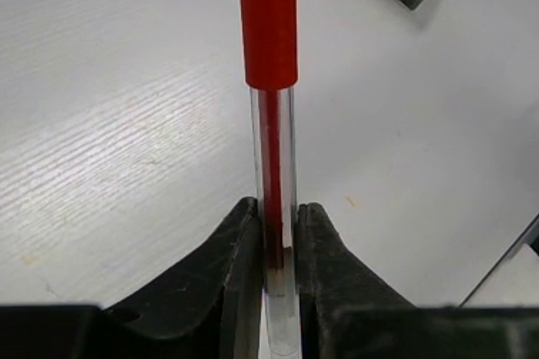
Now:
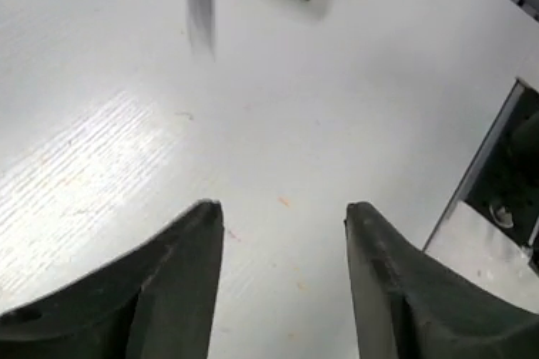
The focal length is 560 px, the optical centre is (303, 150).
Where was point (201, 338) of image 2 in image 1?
on the gripper
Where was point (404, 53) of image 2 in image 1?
[496, 83]
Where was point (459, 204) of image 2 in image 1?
[524, 247]
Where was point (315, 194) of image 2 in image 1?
[382, 202]
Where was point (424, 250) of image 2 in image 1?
[479, 285]
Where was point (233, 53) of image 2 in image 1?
[329, 44]
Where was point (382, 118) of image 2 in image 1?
[462, 143]
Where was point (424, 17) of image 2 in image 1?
[522, 53]
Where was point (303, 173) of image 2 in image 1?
[374, 178]
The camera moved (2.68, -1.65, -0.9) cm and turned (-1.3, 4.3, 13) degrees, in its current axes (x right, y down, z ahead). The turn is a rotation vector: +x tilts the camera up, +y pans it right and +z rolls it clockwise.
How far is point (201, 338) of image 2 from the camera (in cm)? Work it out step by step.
Same point in image 1: it moves with the camera, so can't triangulate
Depth by eye ≈ 12.3 cm
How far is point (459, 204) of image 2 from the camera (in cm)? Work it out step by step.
Same point in image 1: (524, 247)
Lens distortion: small
With the camera's turn undone = (524, 247) rotated by (1.3, -4.3, -13) degrees = (491, 186)
Parallax in x = 491 − 459 = 32 px
Pixels from centre = 491 − 303 = 188 px
Depth = (focal length × move right − pixels from centre × move ahead) / parallax = (560 × 2.68 − 188 × (-0.9)) / 32 = (1500.8 − (-169.2)) / 32 = 1670 / 32 = 52.2 cm
